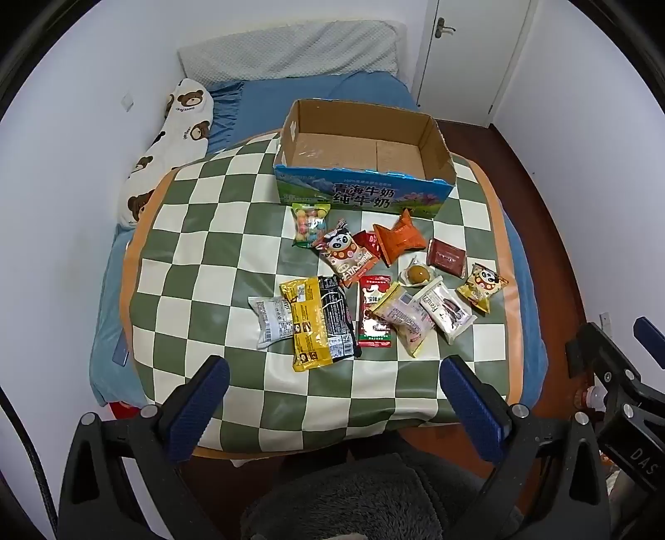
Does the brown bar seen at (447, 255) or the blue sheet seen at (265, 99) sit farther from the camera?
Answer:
blue sheet
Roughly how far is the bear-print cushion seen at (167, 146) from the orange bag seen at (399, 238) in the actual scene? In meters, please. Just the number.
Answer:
1.227
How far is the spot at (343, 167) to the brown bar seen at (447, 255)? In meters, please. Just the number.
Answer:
0.300
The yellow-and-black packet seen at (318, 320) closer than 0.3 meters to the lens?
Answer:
nope
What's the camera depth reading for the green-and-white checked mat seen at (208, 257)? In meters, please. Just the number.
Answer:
0.469
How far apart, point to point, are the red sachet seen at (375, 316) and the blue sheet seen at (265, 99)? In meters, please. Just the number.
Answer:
1.374
